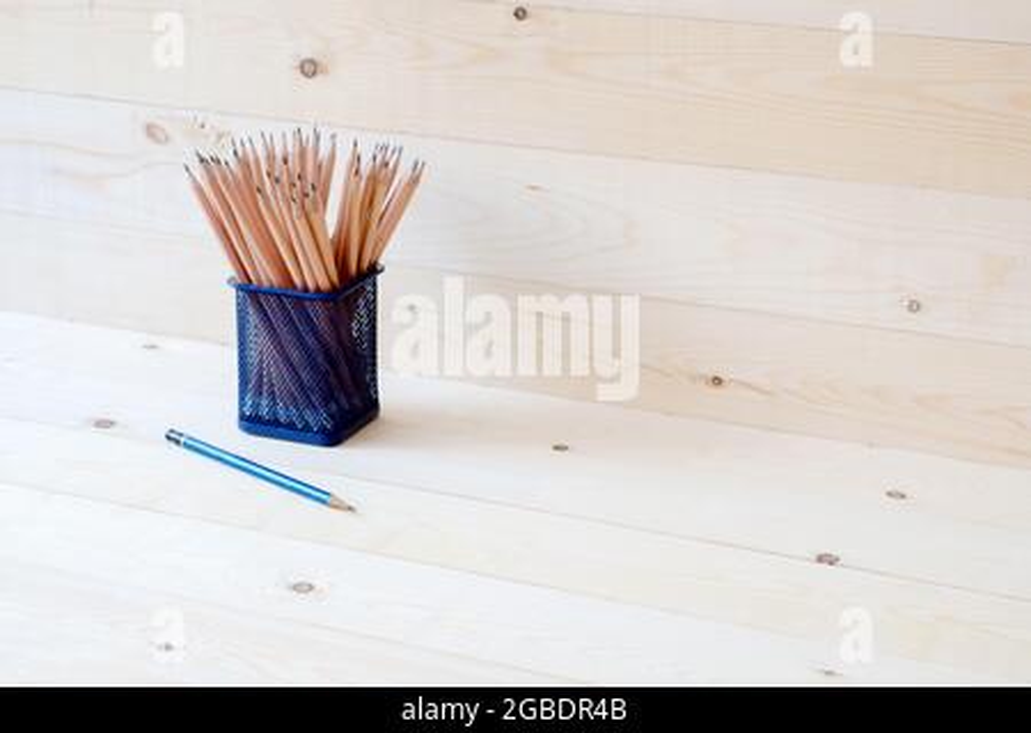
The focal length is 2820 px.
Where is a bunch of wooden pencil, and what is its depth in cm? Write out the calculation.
Location: (298, 209)
Edge pixels: (200, 205), (404, 211)
Size in pixels = sqrt((404 - 200)**2 + (211 - 205)**2) = 204 px
Real size ~ 13.4 cm
Depth = focal length * real size / size in pixels = 2820 * 13.4 / 204 = 185.2 cm
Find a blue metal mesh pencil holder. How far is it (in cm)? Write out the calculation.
Location: (308, 360)
Edge pixels: (301, 440), (312, 294)
Size in pixels = sqrt((312 - 301)**2 + (440 - 294)**2) = 146 px
Real size ~ 9.8 cm
Depth = focal length * real size / size in pixels = 2820 * 9.8 / 146 = 189.3 cm
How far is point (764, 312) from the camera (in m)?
1.900
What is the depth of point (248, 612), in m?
1.657
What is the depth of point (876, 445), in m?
1.909
